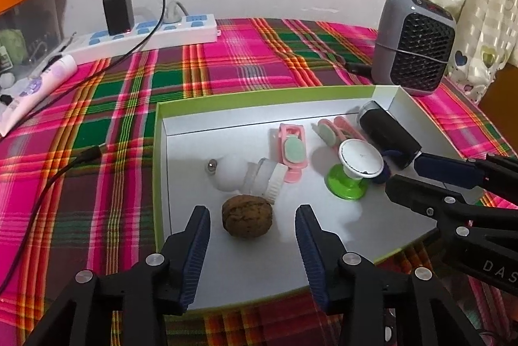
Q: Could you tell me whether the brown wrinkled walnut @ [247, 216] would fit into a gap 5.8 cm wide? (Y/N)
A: Y
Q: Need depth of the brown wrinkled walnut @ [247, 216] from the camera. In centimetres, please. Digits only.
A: 13
